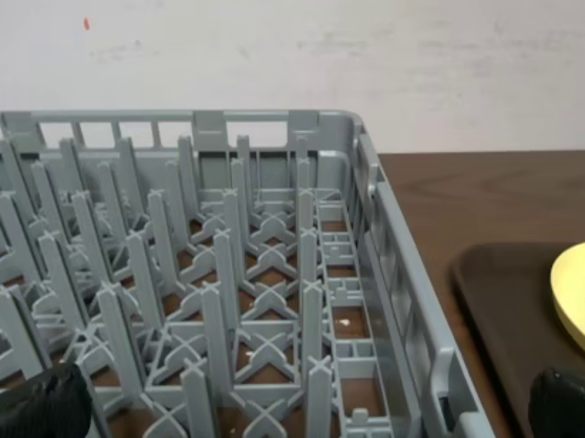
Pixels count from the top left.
> Should the dish rack seen at [195, 263] be moved right in order to line up with the stationary gripper?
a: No b: Yes
b
> Would the fingertips overshoot the dish rack seen at [195, 263] if the gripper advanced 0.2 meters?
a: No b: Yes
a
